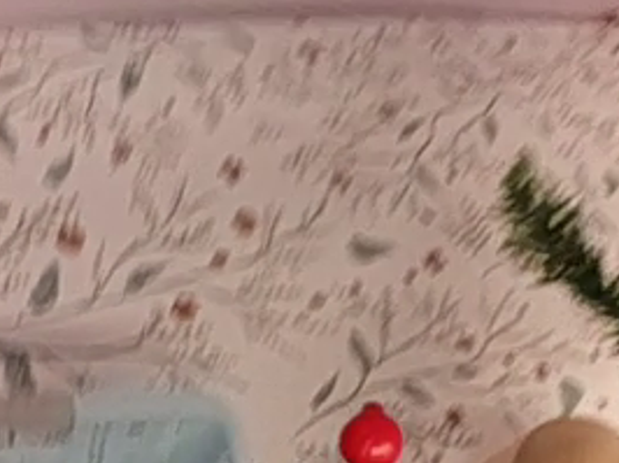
proximity winner the surface at (3, 205) vs the surface at (568, 312)	the surface at (3, 205)
the surface at (464, 240) z-depth	53.3 cm
the surface at (608, 219) camera depth	60.5 cm
the surface at (343, 175) distance to camera	52.9 cm
the surface at (568, 312) to the surface at (468, 382) dist	11.0 cm
the surface at (468, 382) depth value	46.4 cm
